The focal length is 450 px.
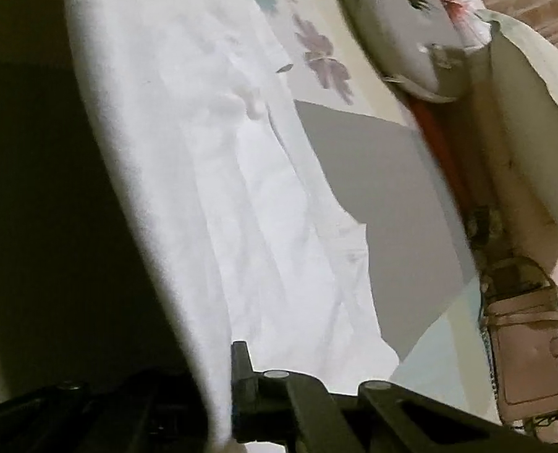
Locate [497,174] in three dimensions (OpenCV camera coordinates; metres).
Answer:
(0.405, -0.096, 0.775)

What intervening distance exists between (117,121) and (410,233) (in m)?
0.44

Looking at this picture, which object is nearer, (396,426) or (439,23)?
(396,426)

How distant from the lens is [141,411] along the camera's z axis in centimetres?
7.7

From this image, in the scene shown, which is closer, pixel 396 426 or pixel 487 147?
pixel 396 426

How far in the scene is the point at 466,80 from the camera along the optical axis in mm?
748

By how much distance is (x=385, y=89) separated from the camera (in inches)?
24.62

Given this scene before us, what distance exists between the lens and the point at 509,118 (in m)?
0.69

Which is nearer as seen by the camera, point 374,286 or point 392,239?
point 374,286

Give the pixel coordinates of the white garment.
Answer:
(188,118)

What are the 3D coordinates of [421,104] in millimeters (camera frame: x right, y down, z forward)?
(239, -201, 718)

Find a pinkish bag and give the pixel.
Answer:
(531, 347)

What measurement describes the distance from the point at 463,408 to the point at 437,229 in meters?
0.23

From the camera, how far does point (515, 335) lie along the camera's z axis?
664 millimetres

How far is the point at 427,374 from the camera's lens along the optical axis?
0.42 m

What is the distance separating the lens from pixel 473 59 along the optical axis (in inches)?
30.07

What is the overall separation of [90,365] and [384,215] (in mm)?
343

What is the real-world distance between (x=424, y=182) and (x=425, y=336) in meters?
0.24

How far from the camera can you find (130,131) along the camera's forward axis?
0.10 m
